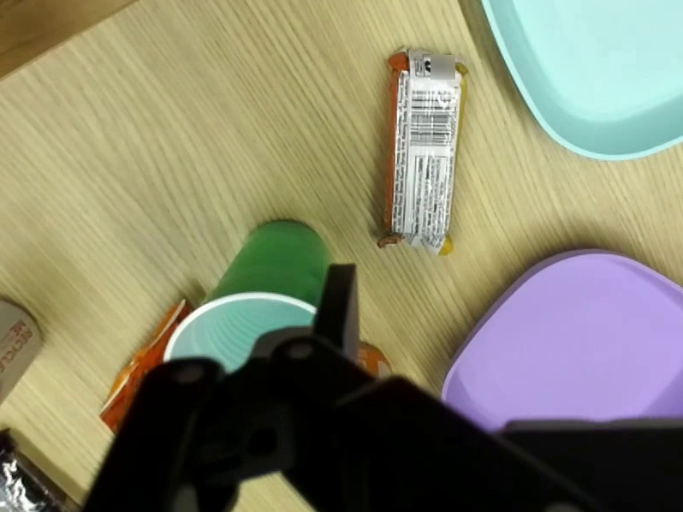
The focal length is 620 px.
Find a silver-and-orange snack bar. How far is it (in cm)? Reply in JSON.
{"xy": [426, 153], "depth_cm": 36.3}
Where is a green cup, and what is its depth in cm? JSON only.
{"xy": [279, 261], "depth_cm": 33.2}
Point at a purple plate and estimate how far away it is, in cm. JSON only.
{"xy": [582, 341], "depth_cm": 45.8}
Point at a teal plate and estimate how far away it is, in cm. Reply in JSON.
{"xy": [642, 17], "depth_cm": 36.7}
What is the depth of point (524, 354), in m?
0.457
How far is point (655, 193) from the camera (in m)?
0.416
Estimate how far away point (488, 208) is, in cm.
41.0
